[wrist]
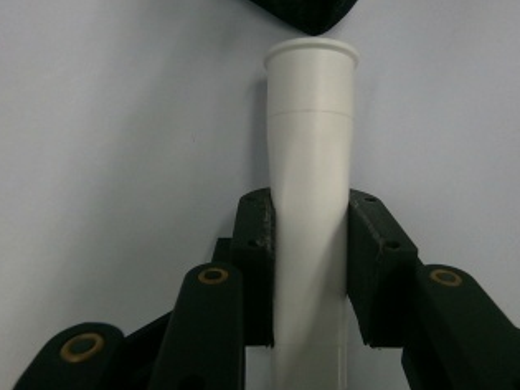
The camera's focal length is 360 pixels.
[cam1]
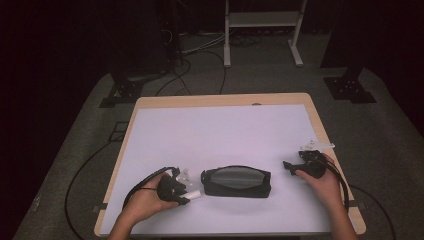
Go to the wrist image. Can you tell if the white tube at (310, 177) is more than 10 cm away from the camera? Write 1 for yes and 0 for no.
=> 0
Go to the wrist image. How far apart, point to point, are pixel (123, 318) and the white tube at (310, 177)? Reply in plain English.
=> Close to 7.7 cm.
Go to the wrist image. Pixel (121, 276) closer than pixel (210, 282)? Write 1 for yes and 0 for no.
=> 0
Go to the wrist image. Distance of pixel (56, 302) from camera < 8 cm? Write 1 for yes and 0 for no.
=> 0
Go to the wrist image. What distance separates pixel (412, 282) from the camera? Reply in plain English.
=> Depth: 7.1 cm.
